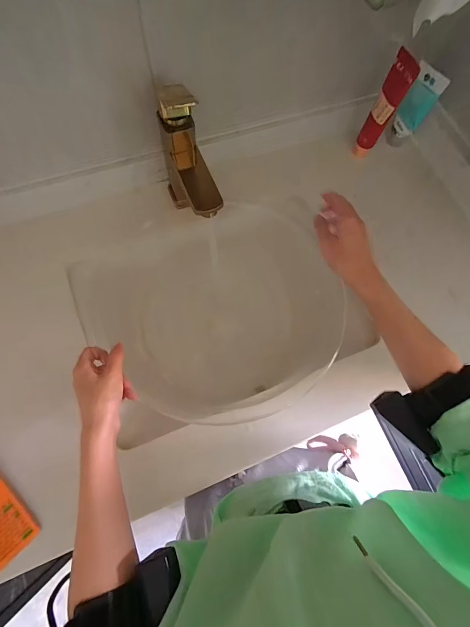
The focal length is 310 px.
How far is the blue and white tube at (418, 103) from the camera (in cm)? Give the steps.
Edges: (434, 68), (395, 146)
Real size ≈ 15.5 cm
Size in pixels = √((434 − 395)² + (146 − 68)²) = 87 px
Depth = focal length × real size / size in pixels = 310 × 15.5 / 87 = 55.2 cm
